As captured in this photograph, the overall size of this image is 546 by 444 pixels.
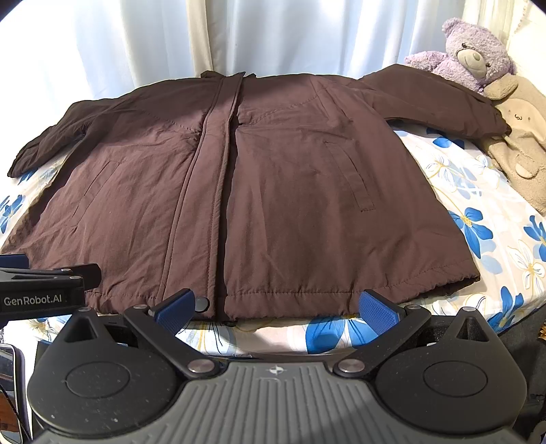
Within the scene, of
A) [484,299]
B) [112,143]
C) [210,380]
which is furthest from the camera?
[112,143]

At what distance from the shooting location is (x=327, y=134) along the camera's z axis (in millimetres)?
338

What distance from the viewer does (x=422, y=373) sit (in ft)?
0.147

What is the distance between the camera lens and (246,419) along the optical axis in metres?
0.037

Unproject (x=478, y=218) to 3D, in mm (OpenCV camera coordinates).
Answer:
(271, -13, 267)

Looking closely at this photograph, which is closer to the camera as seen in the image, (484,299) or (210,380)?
(210,380)

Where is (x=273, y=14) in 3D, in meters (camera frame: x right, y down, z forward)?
(-0.011, -0.534, 0.474)

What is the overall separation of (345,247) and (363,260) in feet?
0.067

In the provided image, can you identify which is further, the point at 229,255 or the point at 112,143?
the point at 112,143

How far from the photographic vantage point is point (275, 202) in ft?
0.816

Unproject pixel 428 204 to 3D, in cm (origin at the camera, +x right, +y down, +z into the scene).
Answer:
(16.9, -2.6, 25.0)

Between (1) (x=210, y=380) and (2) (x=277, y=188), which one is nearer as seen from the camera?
(1) (x=210, y=380)

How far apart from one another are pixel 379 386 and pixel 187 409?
4.0cm

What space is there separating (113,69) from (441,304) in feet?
2.913

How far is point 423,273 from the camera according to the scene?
0.647 feet

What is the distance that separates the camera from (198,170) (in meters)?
0.285

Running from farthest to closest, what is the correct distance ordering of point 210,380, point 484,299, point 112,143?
point 112,143
point 484,299
point 210,380

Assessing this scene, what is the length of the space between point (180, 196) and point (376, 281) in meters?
0.214

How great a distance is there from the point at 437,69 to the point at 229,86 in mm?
508

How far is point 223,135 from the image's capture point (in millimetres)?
331

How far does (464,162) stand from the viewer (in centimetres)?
35.0

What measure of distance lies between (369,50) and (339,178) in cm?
50.3

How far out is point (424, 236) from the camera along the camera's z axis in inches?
8.79
